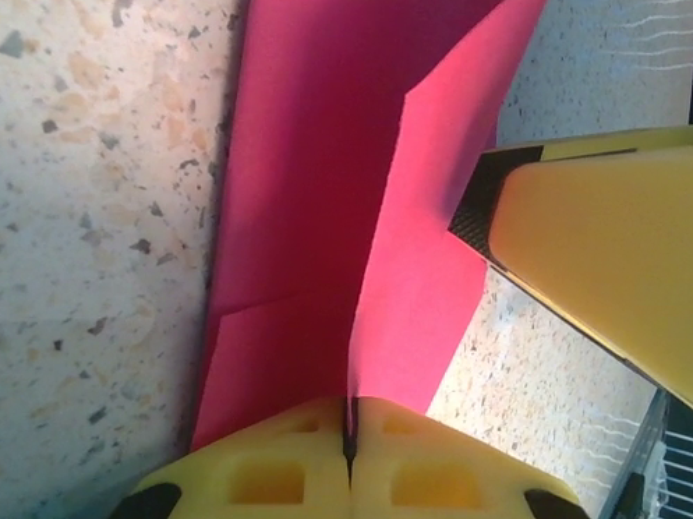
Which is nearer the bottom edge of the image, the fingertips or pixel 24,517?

Pixel 24,517 is nearer the bottom of the image than the fingertips.

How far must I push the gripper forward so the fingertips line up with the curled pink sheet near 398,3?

Measured along the approach axis, the fingertips are short of the curled pink sheet near 398,3 by 38 mm.

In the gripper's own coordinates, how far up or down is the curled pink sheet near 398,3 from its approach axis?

The up/down move of the end effector in its own frame that lines it up with the curled pink sheet near 398,3 is 64 mm up.

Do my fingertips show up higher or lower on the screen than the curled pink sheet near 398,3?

The fingertips are lower in the frame.

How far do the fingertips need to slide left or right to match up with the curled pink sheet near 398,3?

The off-center distance of the curled pink sheet near 398,3 from the gripper centerline is 8 mm to the right.

